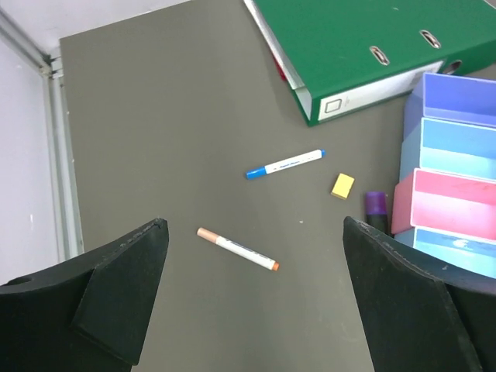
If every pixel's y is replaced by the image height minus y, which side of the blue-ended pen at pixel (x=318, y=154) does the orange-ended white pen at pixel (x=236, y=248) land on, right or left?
left
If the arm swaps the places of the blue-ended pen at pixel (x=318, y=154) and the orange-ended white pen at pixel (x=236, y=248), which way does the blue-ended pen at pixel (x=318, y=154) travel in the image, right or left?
left
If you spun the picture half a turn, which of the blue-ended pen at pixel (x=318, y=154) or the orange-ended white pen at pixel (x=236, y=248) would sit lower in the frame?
the blue-ended pen
